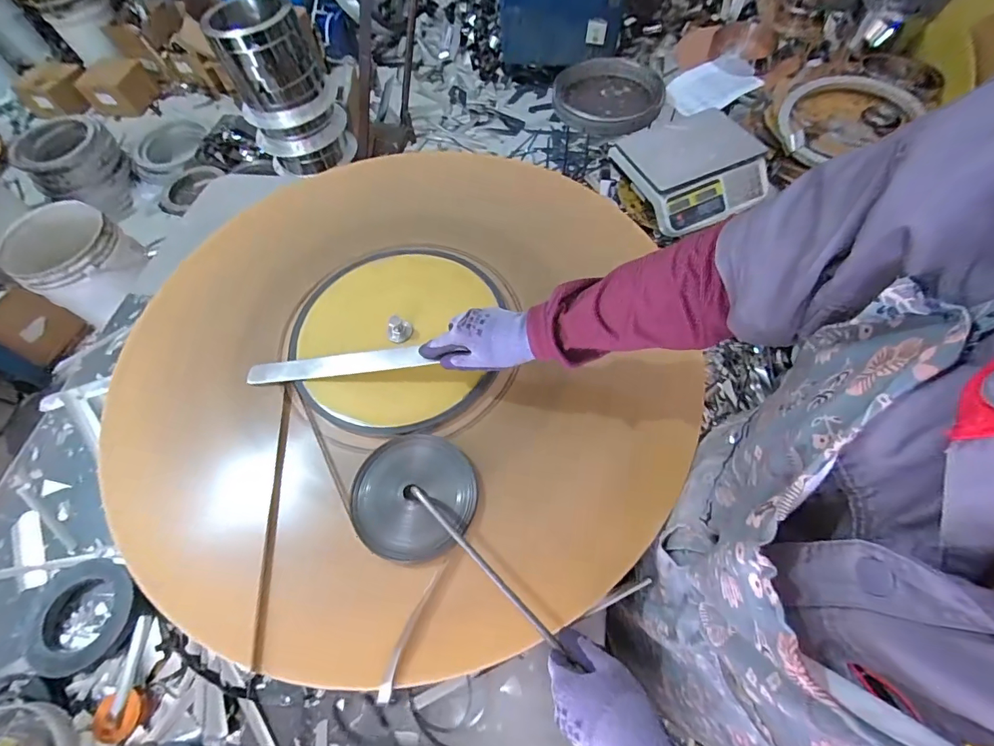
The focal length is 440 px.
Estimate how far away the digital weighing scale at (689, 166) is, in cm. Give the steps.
Opposite edges: (640, 198), (760, 141)
True span ≈ 36.3 cm
Span in the image = √((760 − 640)² + (198 − 141)²) = 133 px
Distance from the camera = focal length × true span ÷ span in the image = 440 × 36.3 ÷ 133 = 120.1 cm
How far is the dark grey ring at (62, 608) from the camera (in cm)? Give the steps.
Opposite edges: (80, 562), (80, 672)
True span ≈ 13.2 cm
Span in the image = 672 − 562 = 110 px
Distance from the camera = focal length × true span ÷ span in the image = 440 × 13.2 ÷ 110 = 52.8 cm
